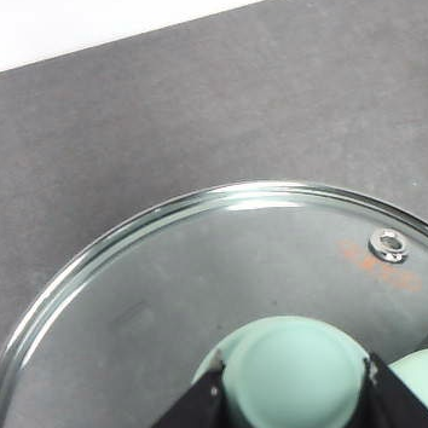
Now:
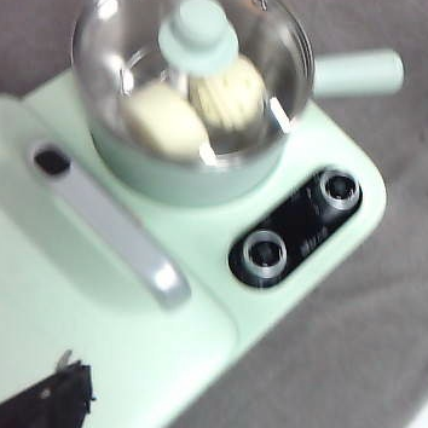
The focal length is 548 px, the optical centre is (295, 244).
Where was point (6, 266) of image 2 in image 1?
out of view
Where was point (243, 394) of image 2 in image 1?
out of view
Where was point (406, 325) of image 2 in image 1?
out of view
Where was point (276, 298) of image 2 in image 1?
out of view
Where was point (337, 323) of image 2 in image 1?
out of view
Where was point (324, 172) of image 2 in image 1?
out of view
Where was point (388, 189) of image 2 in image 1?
out of view
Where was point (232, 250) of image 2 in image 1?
out of view
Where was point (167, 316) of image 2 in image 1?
out of view
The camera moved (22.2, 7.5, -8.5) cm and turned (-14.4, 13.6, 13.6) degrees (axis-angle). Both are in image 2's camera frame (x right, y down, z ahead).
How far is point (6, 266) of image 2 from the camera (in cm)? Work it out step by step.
Same point in image 1: out of view, so can't triangulate
Estimated depth ≈ 35.6 cm
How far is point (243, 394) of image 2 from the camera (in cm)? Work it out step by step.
Same point in image 1: out of view, so can't triangulate
Estimated depth ≈ 45.1 cm
